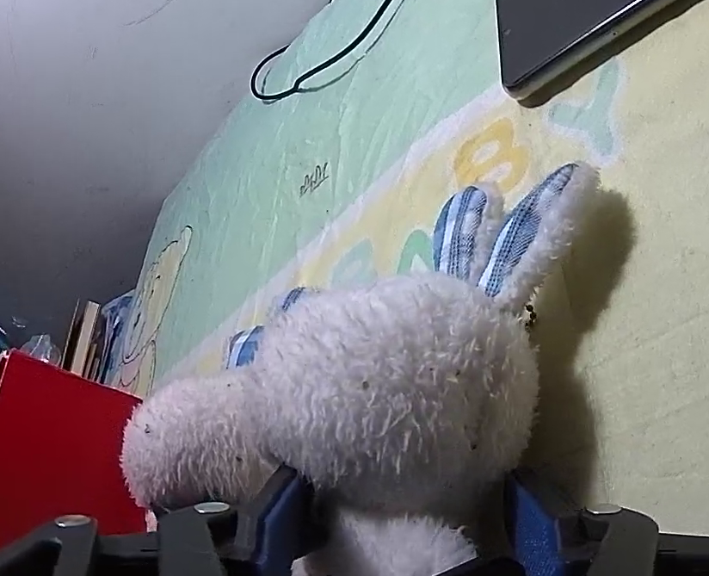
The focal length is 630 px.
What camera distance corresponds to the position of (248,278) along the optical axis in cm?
40.9

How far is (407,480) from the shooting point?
0.121 metres

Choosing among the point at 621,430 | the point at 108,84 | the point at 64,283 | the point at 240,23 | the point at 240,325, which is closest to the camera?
the point at 621,430

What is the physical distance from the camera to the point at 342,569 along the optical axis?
12.0cm

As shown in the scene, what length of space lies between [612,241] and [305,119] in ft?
1.018

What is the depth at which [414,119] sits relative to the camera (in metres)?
0.304

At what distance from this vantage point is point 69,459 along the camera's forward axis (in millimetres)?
256

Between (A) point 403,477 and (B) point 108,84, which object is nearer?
(A) point 403,477

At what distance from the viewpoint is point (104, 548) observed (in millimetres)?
87

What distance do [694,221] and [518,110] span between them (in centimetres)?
10.2

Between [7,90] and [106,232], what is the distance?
0.256 m

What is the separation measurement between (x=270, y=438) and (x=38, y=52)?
630 millimetres

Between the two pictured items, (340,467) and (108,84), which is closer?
(340,467)

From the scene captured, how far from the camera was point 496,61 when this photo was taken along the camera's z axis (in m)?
0.261

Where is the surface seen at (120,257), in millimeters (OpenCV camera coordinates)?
(-335, -47, 876)

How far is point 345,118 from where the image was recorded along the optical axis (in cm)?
38.0

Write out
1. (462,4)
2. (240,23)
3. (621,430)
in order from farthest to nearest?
1. (240,23)
2. (462,4)
3. (621,430)

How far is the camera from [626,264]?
0.164m

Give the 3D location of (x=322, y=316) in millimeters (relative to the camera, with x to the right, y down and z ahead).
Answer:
(-7, 6, 135)

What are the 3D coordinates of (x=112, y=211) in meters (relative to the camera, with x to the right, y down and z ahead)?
(-0.318, -0.102, 0.800)

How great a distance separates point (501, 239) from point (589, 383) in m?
0.045

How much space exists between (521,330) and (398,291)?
2.7cm

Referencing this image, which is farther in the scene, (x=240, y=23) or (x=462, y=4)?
(x=240, y=23)
